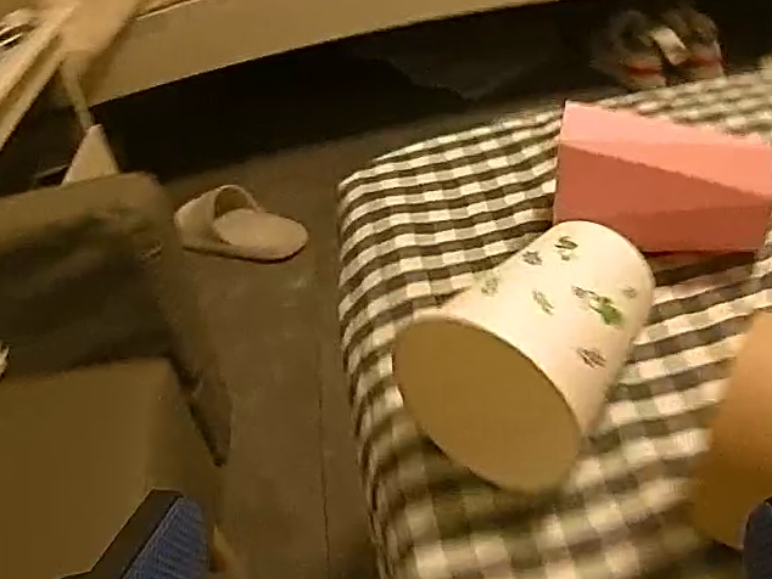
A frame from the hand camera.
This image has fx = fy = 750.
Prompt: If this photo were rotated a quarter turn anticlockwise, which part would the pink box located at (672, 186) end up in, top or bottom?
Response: top

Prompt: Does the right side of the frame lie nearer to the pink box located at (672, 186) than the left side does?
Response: yes

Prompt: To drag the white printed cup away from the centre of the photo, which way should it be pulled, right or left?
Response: right

